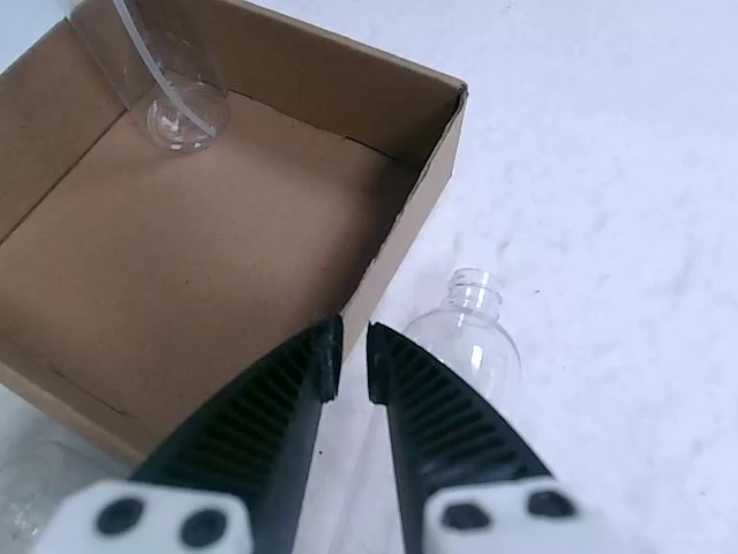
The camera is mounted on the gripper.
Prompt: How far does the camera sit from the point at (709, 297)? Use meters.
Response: Approximately 0.223 meters

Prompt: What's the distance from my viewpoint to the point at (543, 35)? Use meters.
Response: Approximately 0.307 meters

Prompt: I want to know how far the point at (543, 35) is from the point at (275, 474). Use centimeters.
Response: Approximately 30.3 centimeters

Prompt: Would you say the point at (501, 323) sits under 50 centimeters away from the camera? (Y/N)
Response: Y

